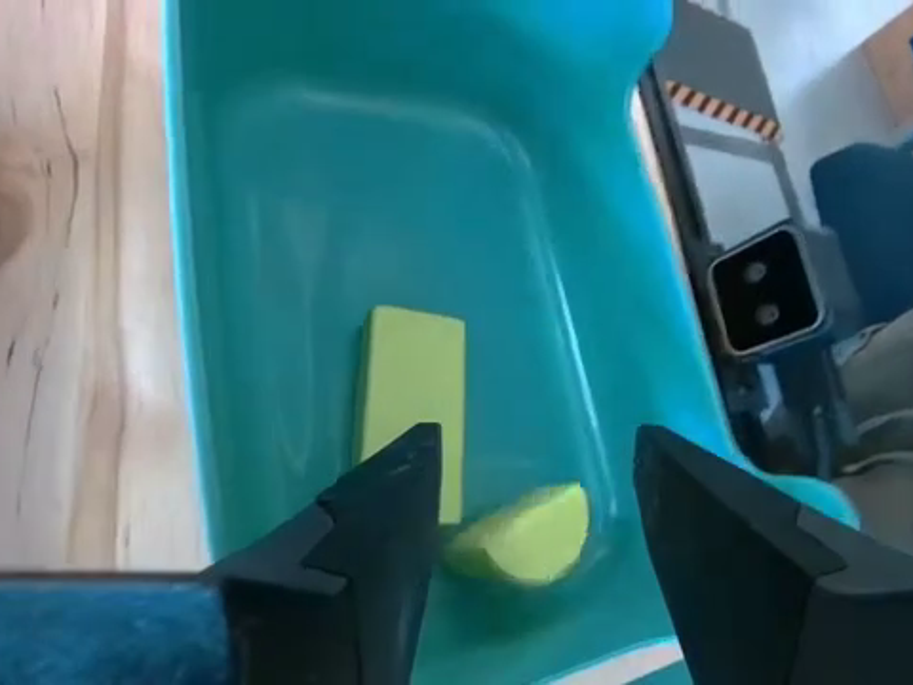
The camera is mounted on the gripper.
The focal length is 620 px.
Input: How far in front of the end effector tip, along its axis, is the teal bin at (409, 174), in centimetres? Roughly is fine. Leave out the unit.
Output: 13
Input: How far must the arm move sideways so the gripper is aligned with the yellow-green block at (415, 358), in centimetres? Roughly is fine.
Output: 3 to the left
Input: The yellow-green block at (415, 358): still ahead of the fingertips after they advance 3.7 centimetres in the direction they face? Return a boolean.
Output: true
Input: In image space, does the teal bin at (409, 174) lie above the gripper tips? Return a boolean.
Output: true
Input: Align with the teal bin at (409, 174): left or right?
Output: left
